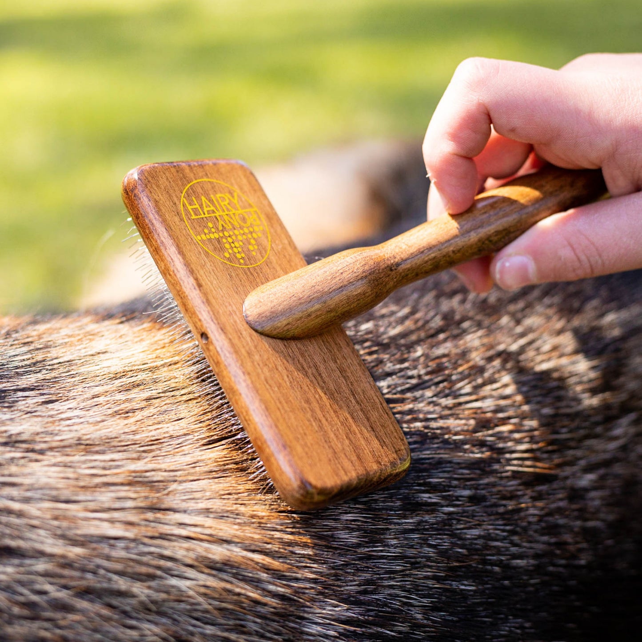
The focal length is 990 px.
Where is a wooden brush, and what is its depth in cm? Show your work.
Position in the image: (412, 255)
Endpoints: (251, 324), (600, 173)
Apparent span = √((600 − 251)² + (324 − 173)²) = 380 px
Real span ≈ 12.2 cm
Depth = focal length × real span / apparent span = 990 × 12.2 / 380 = 31.8 cm
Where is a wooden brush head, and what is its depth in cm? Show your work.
Position in the image: (256, 368)
Endpoints: (161, 163), (361, 492)
Apparent span = √((361 − 161)² + (492 − 163)²) = 385 px
Real span ≈ 11.6 cm
Depth = focal length × real span / apparent span = 990 × 11.6 / 385 = 29.8 cm
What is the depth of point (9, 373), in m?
0.302
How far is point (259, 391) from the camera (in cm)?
28.5
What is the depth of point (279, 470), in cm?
27.8
